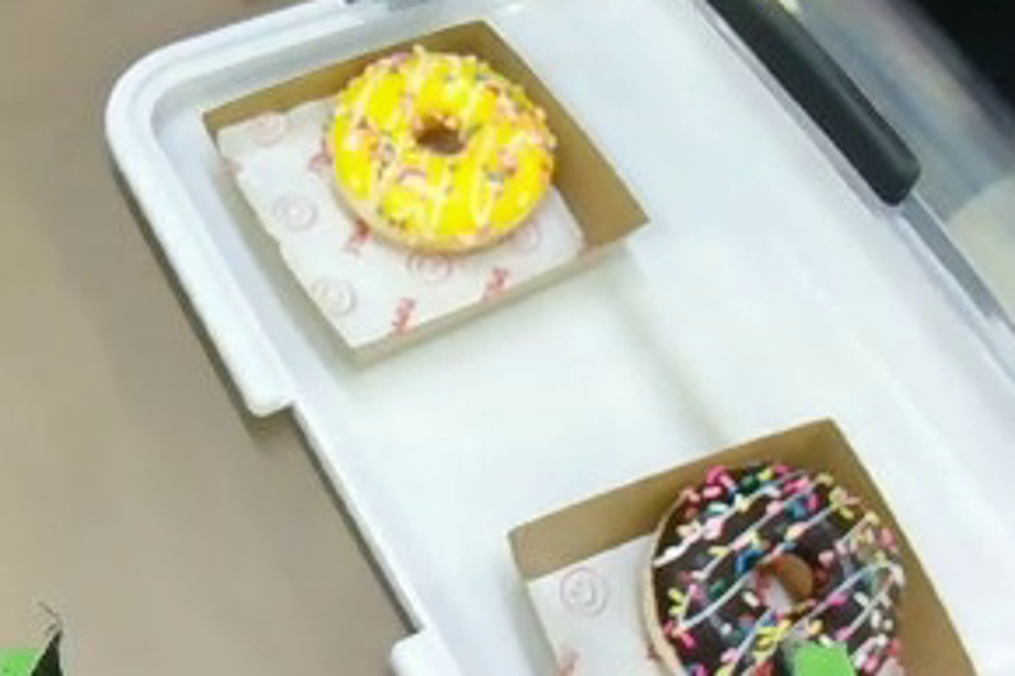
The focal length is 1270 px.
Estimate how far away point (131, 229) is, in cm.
52.1
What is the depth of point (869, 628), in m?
0.41
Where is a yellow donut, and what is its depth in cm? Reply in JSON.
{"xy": [442, 155], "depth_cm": 51.4}
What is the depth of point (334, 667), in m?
0.43
